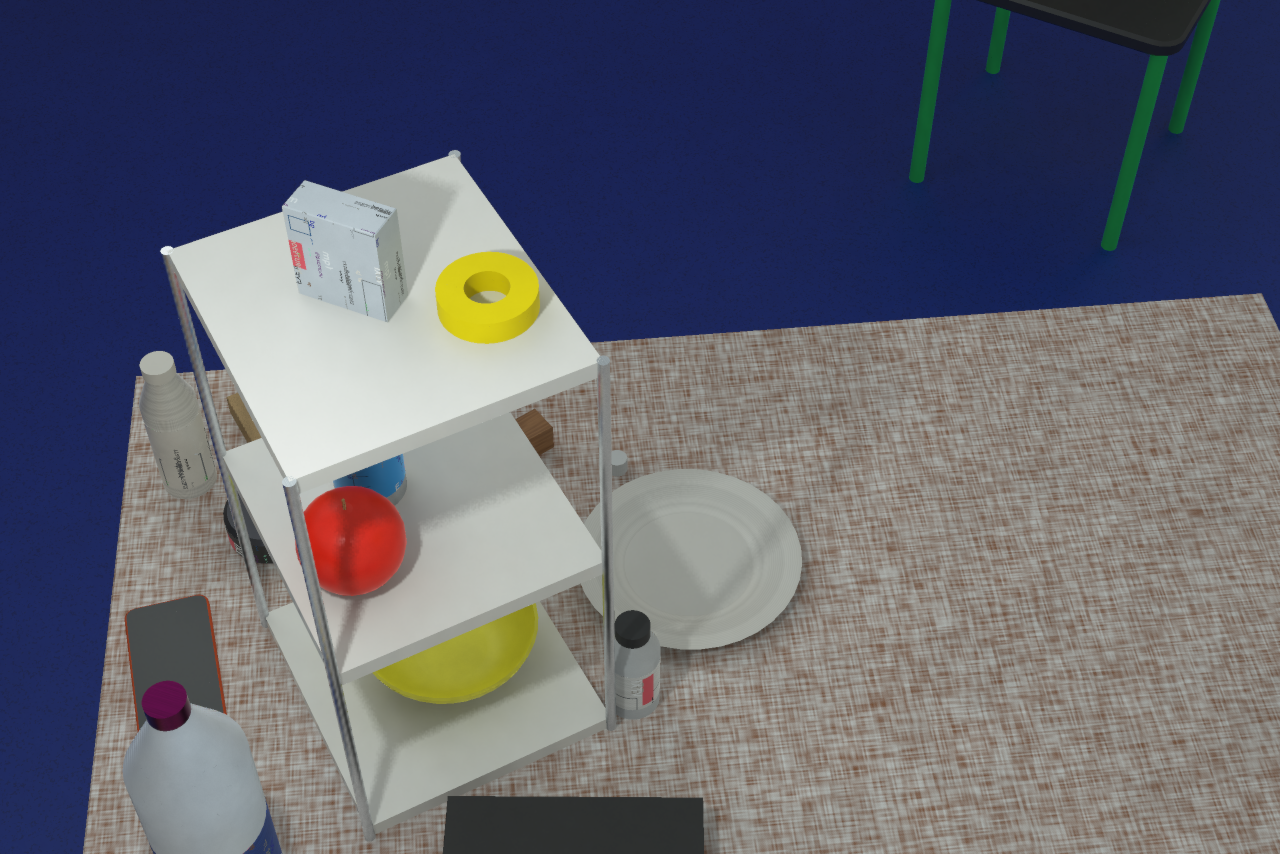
Prompt: Which one's nearer, the spot at pixel (602, 152) or the phone seen at (174, 651)? Answer in a sentence.
Response: Of the spot at pixel (602, 152) and the phone seen at (174, 651), the shallower in depth is the phone seen at (174, 651).

Prompt: Which one's nearer, the cap seen at (619, 463) or the spot at pixel (419, 324)? Answer in a sentence.
Response: Of the cap seen at (619, 463) and the spot at pixel (419, 324), the shallower in depth is the spot at pixel (419, 324).

Prompt: Which one's nearer, the spot at pixel (646, 165) or the bottle seen at (636, 666)? Answer in a sentence.
Response: Of the spot at pixel (646, 165) and the bottle seen at (636, 666), the shallower in depth is the bottle seen at (636, 666).

